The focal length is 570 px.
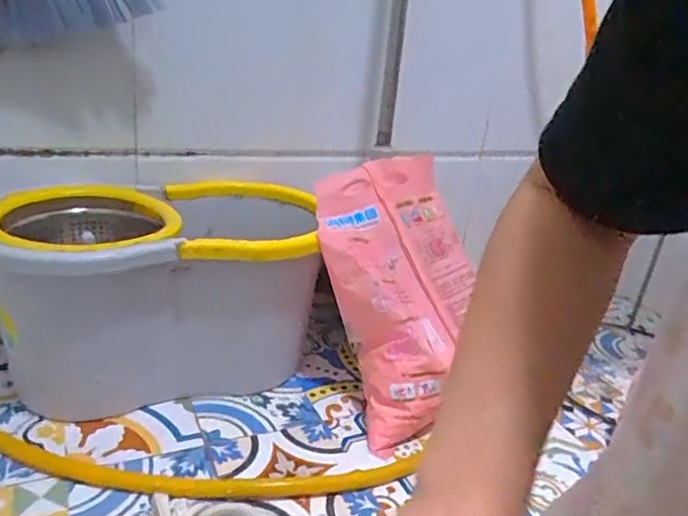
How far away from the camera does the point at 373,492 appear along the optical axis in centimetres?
61.3

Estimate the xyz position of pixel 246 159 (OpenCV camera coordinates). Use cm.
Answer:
(-14.4, -14.5, 82.9)

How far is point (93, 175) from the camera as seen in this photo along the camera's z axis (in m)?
0.742

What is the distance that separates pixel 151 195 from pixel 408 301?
0.372 meters

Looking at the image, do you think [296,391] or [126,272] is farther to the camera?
[296,391]

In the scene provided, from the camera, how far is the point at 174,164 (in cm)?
77.2

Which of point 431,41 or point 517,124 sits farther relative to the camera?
point 517,124

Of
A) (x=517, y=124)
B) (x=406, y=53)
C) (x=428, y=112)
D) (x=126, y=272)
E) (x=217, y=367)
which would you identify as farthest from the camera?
(x=517, y=124)

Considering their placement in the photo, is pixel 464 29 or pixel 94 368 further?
pixel 464 29

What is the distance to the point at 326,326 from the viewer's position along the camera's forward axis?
0.930 m

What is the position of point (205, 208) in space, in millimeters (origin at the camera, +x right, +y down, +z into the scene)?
(-196, -70, 797)

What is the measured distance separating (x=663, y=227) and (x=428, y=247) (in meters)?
0.461

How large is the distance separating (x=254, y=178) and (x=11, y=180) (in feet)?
1.075

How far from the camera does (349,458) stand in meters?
0.652

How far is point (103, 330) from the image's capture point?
0.620m

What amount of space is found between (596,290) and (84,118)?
2.114 feet

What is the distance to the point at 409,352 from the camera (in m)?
0.672

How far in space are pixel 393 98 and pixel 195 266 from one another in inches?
16.16

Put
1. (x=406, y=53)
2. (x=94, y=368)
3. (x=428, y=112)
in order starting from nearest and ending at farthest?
(x=94, y=368), (x=406, y=53), (x=428, y=112)

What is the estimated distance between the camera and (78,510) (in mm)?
544

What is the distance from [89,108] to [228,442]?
457mm

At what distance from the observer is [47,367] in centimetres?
61.7

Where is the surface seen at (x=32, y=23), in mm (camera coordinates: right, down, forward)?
(-351, -264, 619)
